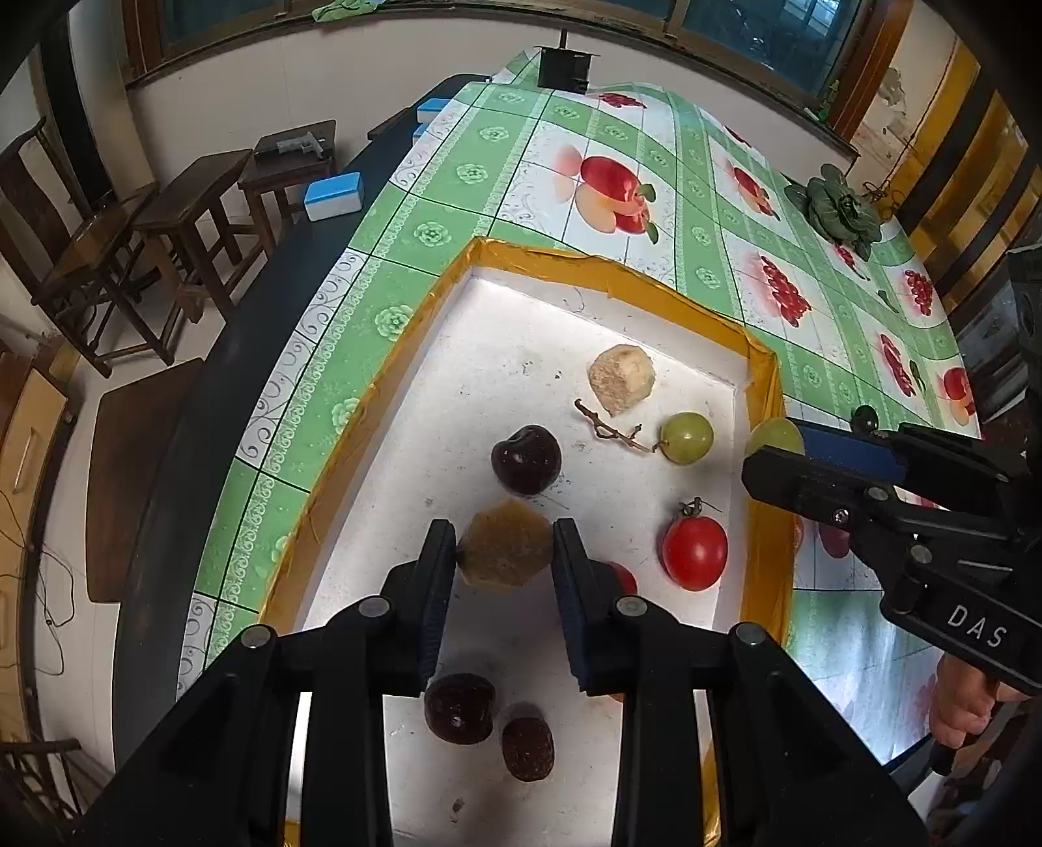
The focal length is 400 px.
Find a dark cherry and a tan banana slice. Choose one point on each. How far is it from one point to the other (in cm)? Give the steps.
Dark cherry: at (526, 460), depth ≈ 16.1 cm
Tan banana slice: at (505, 546), depth ≈ 11.0 cm
Difference across the image ≈ 2.2 cm
Depth difference = 16.1 - 11.0 = 5.1 cm
Total distance = √(difference across the image² + depth difference²) = √(2.2² + 5.1²) = 5.6 cm
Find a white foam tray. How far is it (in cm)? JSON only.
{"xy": [521, 326], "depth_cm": 21.5}
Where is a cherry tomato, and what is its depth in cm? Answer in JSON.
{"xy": [694, 552], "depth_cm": 15.2}
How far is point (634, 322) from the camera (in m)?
0.21
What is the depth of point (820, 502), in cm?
8.8
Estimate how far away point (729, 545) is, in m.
0.18
